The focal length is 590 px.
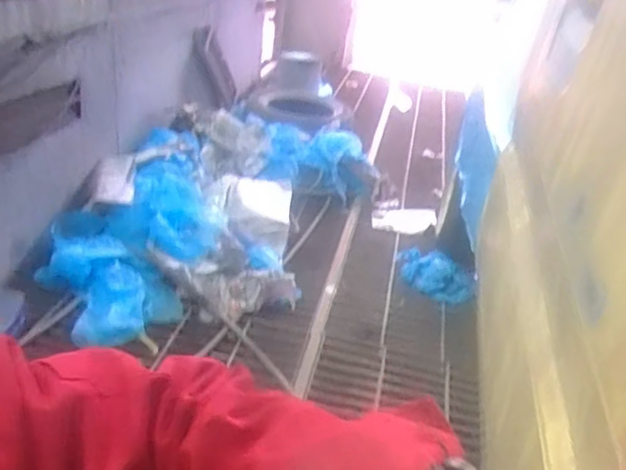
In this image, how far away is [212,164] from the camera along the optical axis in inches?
89.36

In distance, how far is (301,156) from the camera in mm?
2250

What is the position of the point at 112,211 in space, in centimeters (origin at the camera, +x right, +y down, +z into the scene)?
(-61.1, -7.1, 179.7)

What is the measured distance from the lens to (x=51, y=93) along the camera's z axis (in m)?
1.526

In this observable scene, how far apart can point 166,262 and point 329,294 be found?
0.483 meters

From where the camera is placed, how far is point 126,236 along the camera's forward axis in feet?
5.845

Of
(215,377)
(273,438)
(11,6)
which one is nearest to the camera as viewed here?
(273,438)

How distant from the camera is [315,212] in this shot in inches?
85.83

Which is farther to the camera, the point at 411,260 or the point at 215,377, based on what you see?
the point at 411,260

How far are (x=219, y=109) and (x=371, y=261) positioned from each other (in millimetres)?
1006

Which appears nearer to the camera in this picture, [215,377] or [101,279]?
[215,377]

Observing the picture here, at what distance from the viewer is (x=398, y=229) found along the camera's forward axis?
7.315 ft

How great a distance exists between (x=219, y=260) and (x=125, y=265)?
0.270 metres

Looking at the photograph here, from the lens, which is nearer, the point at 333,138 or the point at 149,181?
the point at 149,181

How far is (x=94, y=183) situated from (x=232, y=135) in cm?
79.0

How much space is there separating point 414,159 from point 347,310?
1.229 meters

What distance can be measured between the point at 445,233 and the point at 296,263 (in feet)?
1.734

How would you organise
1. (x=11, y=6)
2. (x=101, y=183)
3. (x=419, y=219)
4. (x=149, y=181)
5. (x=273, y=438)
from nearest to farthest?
(x=273, y=438) < (x=11, y=6) < (x=101, y=183) < (x=149, y=181) < (x=419, y=219)

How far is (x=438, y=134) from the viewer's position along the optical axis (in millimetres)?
2851

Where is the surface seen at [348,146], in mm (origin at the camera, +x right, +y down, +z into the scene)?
(137, -344, 2290)

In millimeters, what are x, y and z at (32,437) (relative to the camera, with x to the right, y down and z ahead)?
(-133, 96, 280)

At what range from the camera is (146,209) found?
5.989 feet

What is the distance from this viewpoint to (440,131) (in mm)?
2885
